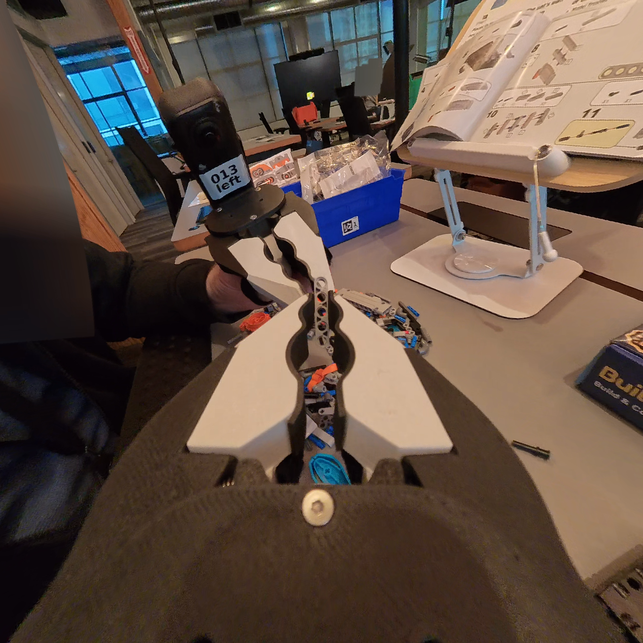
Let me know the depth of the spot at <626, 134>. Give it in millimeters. About 201 mm from the camera.
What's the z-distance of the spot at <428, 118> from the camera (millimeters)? I'd say 334 mm.
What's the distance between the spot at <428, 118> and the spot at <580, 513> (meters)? That's roughly 0.413 m.
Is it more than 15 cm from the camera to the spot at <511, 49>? Yes.
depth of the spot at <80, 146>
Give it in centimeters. The depth is 383.8 cm.
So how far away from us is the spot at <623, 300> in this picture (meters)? 0.317 m, roughly.
